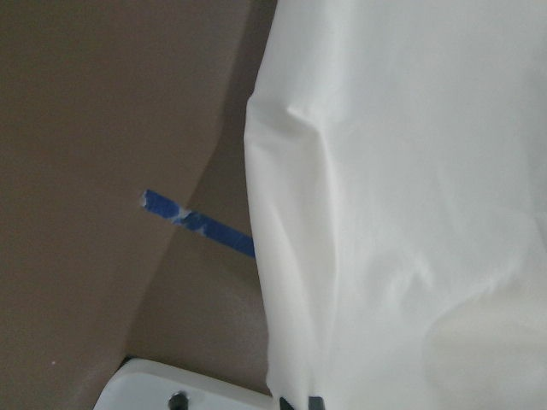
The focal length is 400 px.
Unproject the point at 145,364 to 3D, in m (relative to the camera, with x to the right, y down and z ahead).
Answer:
(-0.071, 0.087, 0.219)

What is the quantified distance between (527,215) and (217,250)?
0.607ft

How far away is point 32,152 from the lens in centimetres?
18.7

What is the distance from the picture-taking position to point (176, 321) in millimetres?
222

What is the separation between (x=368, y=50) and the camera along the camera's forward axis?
0.213m

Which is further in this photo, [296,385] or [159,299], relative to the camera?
[159,299]

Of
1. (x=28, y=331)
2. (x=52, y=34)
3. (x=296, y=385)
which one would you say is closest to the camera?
(x=296, y=385)

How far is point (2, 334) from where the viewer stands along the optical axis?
8.01 inches

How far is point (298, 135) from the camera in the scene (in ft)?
0.668

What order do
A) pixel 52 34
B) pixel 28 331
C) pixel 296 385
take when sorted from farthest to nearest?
1. pixel 28 331
2. pixel 52 34
3. pixel 296 385

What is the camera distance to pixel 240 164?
210 millimetres

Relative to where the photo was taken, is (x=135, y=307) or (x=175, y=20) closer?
(x=175, y=20)

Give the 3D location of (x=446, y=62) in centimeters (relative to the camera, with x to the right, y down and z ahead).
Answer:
(9.6, -8.1, 22.1)

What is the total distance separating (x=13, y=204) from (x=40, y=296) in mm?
49

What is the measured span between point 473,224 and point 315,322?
12.5 cm

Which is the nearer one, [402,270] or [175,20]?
[175,20]

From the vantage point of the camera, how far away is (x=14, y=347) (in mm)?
206

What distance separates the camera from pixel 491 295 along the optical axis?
22.8 cm

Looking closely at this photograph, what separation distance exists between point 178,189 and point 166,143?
2.4cm

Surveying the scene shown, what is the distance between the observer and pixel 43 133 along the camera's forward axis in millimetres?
186

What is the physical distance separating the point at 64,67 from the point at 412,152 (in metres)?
0.183

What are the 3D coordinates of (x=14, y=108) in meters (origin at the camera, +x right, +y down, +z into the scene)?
(-0.119, -0.045, 0.181)

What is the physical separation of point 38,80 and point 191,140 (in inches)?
2.89
